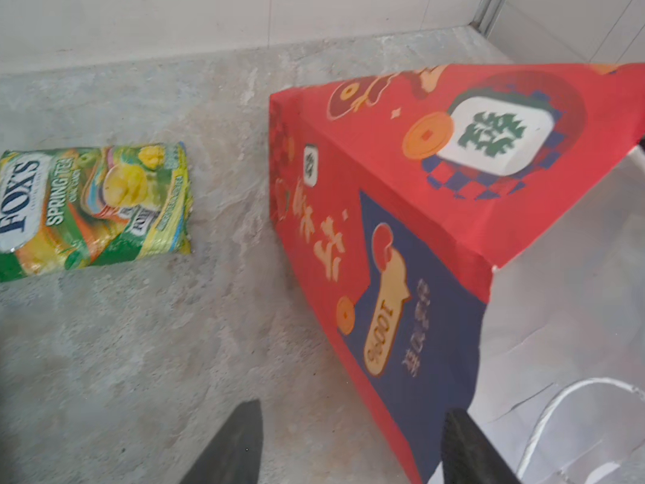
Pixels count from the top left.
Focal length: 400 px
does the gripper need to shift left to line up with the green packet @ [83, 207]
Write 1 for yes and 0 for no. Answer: 1
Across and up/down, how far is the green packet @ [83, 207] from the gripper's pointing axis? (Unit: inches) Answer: Left 7.9 in; down 2.4 in.
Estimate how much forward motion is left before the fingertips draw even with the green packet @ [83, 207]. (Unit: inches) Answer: Roughly 7.8 in.
